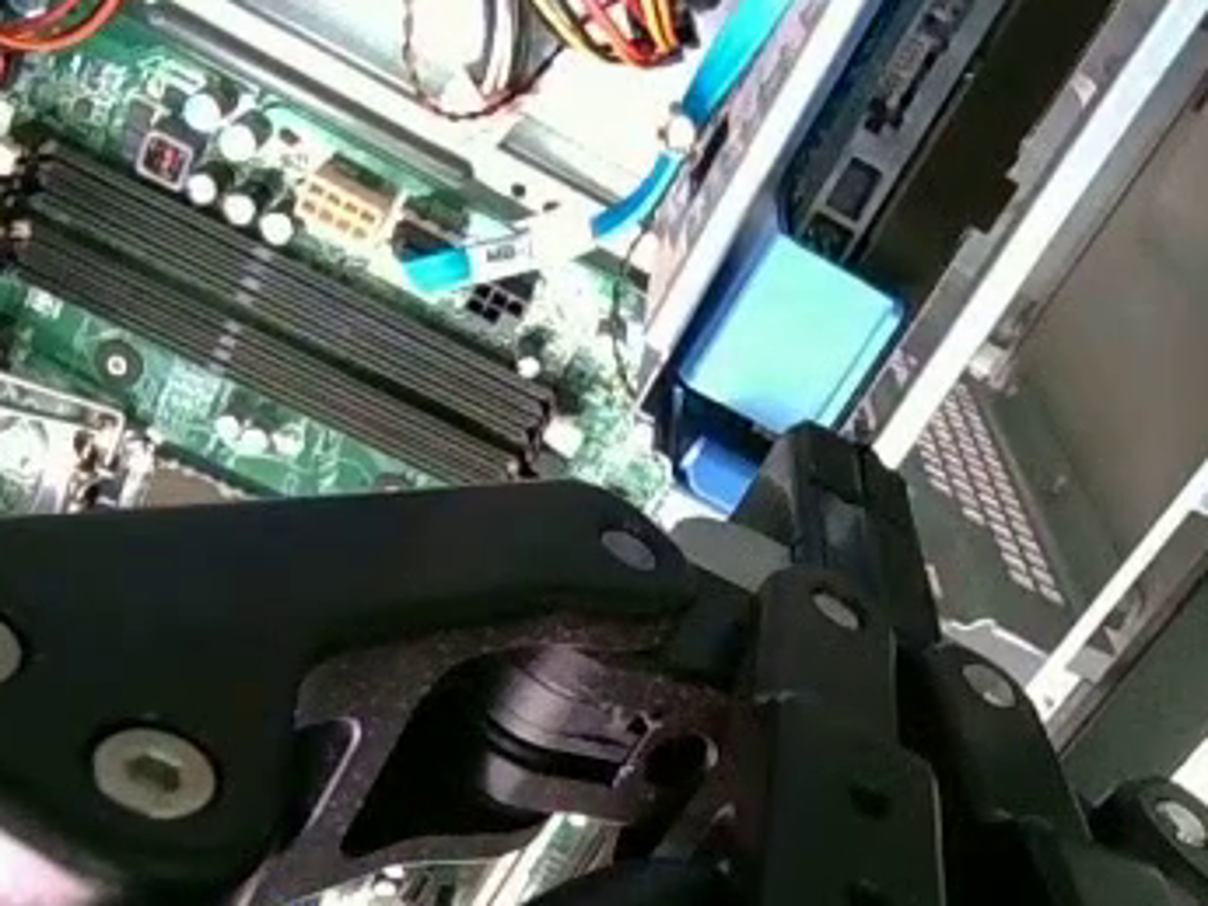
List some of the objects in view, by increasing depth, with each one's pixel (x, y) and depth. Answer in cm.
- blue plastic latch: [793, 337], 20.1 cm
- blue plastic latch: [716, 473], 20.6 cm

